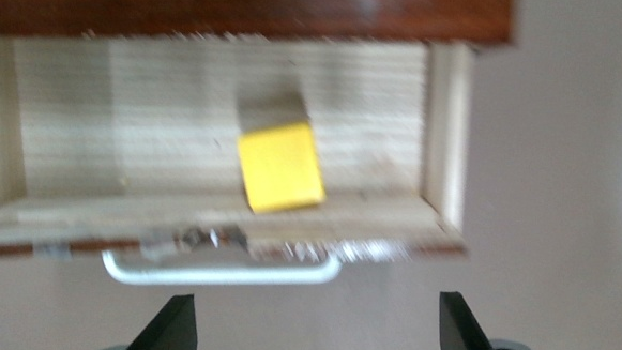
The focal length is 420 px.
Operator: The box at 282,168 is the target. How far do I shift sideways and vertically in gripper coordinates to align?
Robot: 3.1 cm left, 3.3 cm up
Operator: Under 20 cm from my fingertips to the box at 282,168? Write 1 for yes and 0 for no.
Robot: 1
